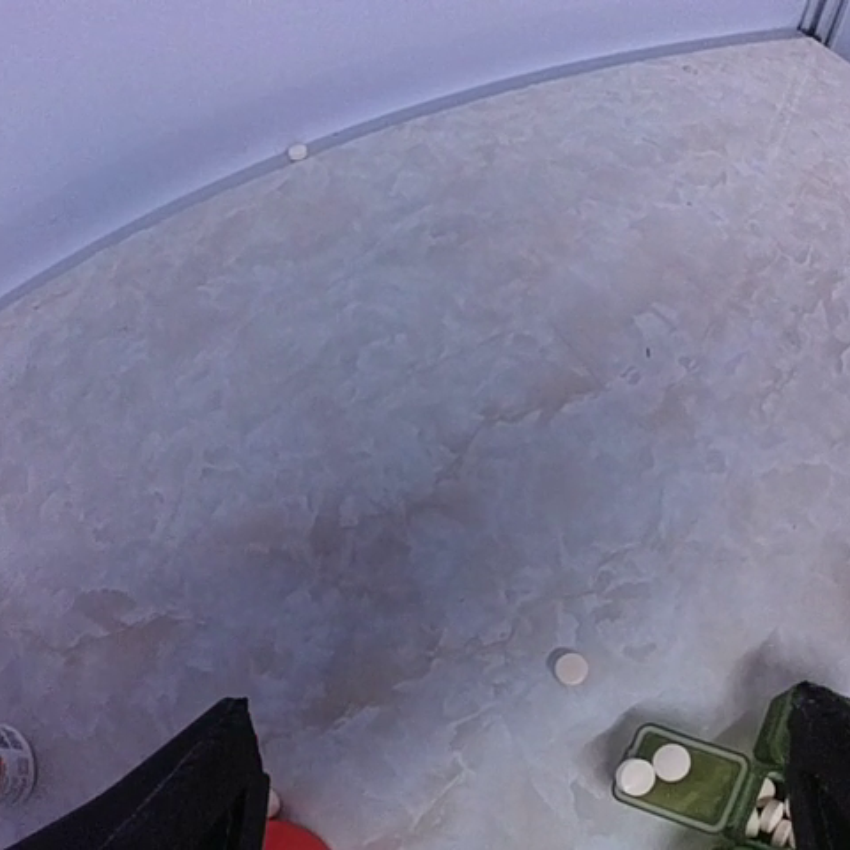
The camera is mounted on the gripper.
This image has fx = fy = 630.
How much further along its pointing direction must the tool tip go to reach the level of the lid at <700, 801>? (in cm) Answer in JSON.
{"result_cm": 3.7}
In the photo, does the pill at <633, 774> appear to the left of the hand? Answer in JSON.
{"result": false}
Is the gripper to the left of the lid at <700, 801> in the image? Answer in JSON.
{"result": true}
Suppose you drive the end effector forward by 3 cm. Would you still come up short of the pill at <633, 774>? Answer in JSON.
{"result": true}
